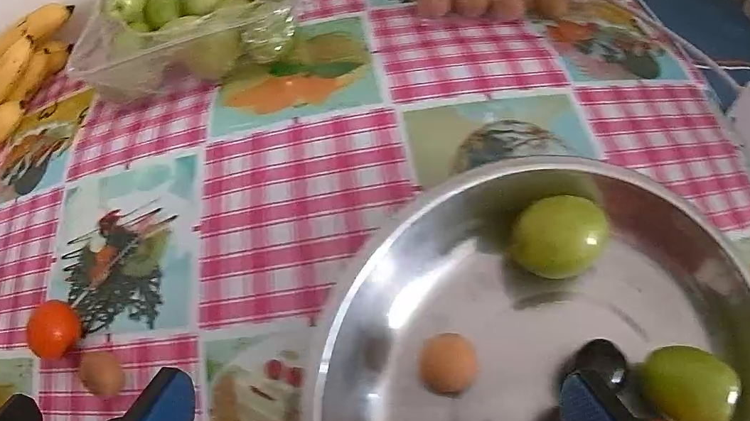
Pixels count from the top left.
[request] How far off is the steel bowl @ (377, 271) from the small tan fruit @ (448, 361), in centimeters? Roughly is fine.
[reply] Roughly 5cm in a straight line.
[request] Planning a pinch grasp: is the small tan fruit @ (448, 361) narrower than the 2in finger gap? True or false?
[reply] True.
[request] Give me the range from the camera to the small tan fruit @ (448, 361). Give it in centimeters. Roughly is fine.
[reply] Somewhere near 18cm.
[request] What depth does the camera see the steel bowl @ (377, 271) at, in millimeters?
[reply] Close to 189mm.
